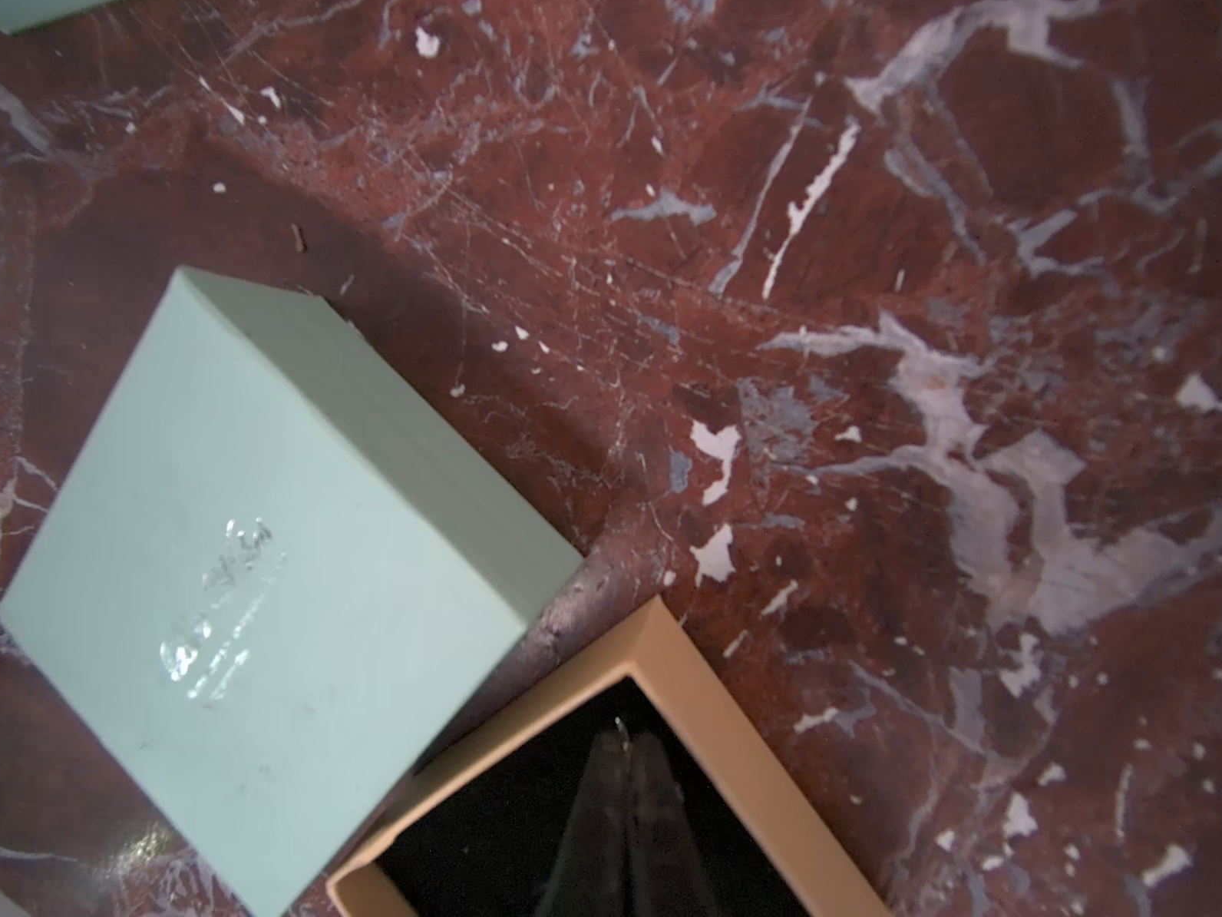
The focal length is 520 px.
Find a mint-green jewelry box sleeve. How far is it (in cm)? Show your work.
Pixel: (288, 569)
Edge pixels: (88, 436), (435, 733)
Apparent size = √((435 − 88)² + (733 − 436)²) = 457 px
Actual size ≈ 9.0 cm
Distance from the camera = focal length × actual size / apparent size = 520 × 9.0 / 457 = 10.2 cm
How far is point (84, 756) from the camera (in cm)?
16.5
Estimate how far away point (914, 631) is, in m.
0.111
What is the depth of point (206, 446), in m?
0.099
